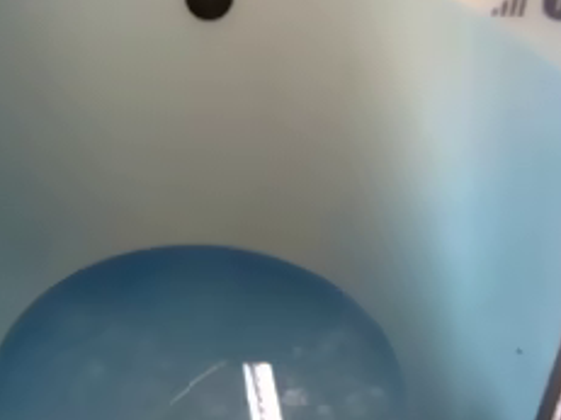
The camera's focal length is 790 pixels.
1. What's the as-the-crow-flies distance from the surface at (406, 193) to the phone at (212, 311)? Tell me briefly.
Somewhere around 2.0 centimeters.
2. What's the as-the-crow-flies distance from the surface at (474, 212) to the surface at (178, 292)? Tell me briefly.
Somewhere around 2.7 centimeters.
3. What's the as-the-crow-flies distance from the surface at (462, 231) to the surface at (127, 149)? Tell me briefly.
Somewhere around 3.0 centimeters.
